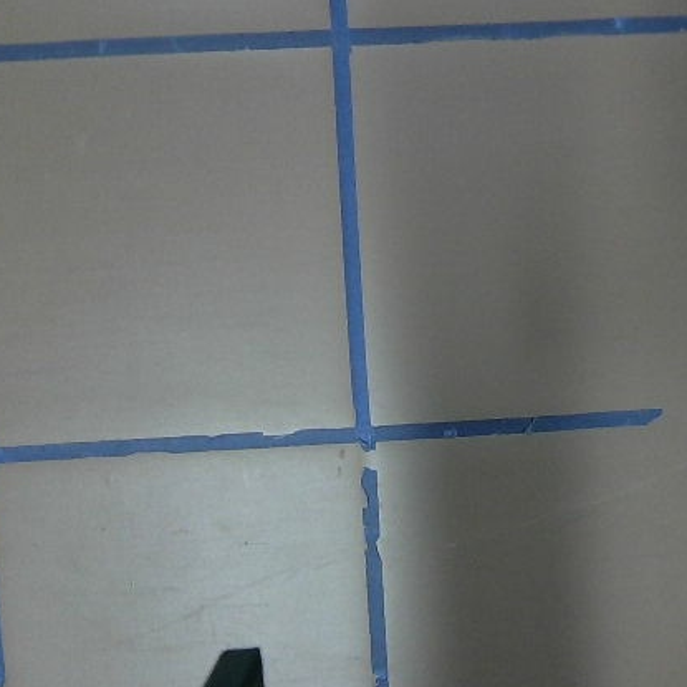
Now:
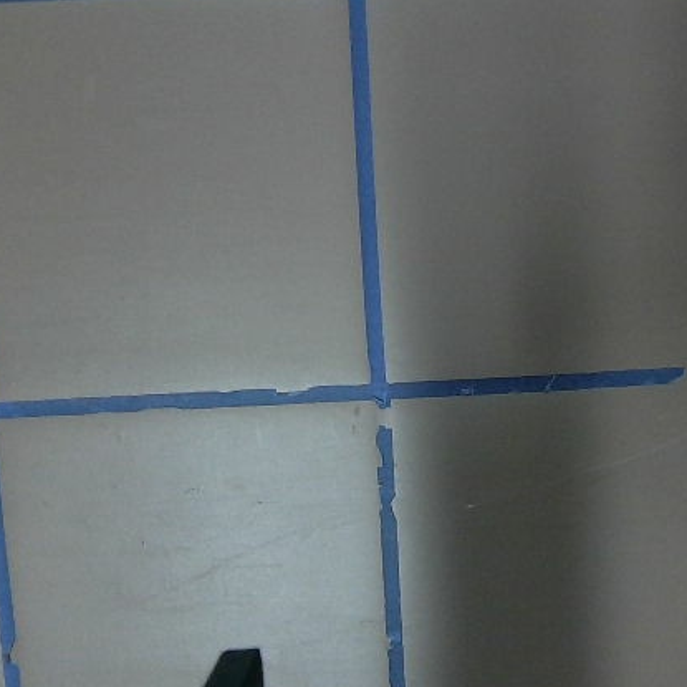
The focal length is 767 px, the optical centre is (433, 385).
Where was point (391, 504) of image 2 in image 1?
[376, 544]
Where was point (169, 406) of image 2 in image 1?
[158, 450]
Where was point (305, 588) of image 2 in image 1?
[292, 627]
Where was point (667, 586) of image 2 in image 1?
[648, 623]
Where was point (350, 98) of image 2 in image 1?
[334, 150]
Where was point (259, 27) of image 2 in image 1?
[245, 82]
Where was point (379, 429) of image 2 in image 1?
[364, 471]
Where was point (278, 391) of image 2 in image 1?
[265, 434]
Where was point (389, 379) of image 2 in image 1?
[374, 422]
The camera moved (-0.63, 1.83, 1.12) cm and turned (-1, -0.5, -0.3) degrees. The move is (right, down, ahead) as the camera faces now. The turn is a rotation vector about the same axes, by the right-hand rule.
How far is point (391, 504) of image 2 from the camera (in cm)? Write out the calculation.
Match in image 1: (376, 544)
Lens distortion: small
Without the rotation = (376, 544) rotated by (1, 0.5, 0.3) degrees = (382, 530)
Shift in y = 530 - 504 = 26 px
Pixels from centre = 530 - 385 = 145 px
Depth = (focal length * move down - pixels from centre * move ahead) / shift = (767 * 1.83 - 145 * 1.12) / 26 = (1403.61 - 162.4) / 26 = 1241.21 / 26 = 47.7 cm
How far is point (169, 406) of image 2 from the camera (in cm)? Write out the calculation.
Match in image 1: (158, 450)
Lens distortion: small
Without the rotation = (158, 450) rotated by (1, 0.5, 0.3) degrees = (166, 435)
Shift in y = 435 - 406 = 29 px
Pixels from centre = 435 - 385 = 50 px
Depth = (focal length * move down - pixels from centre * move ahead) / shift = (767 * 1.83 - 50 * 1.12) / 29 = (1403.61 - 56) / 29 = 1347.61 / 29 = 46.5 cm
